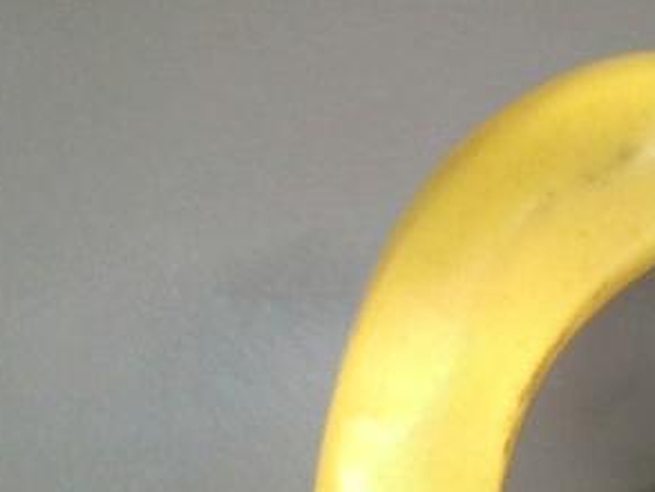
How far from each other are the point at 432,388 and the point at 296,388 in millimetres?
184

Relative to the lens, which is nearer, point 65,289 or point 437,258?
point 437,258

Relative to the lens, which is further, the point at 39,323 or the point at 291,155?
the point at 39,323

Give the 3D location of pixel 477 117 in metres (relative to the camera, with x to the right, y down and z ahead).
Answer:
(0.052, -0.044, 0.297)

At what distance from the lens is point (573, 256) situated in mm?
129

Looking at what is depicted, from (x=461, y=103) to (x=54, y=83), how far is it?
15.3 cm

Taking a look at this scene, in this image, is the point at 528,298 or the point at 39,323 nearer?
the point at 528,298

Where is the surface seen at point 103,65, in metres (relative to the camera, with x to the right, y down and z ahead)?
(-0.081, -0.066, 0.336)

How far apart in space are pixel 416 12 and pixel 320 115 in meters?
0.049

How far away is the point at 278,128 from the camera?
1.038 ft

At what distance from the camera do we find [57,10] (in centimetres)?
34.2

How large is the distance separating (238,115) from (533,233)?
0.207 metres

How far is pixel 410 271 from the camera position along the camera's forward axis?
0.447ft

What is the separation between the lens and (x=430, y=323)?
0.433ft

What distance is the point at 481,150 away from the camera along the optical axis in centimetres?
13.9

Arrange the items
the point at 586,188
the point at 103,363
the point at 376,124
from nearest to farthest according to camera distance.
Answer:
1. the point at 586,188
2. the point at 376,124
3. the point at 103,363

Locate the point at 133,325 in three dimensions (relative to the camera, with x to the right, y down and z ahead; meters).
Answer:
(-0.069, 0.029, 0.328)

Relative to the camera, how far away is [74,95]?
13.33 inches

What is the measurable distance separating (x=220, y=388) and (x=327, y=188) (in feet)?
0.266

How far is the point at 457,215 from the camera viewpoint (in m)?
0.135

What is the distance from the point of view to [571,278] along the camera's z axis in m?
0.130

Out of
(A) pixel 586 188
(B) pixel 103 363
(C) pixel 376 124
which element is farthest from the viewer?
(B) pixel 103 363

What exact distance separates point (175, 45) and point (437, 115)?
100 mm
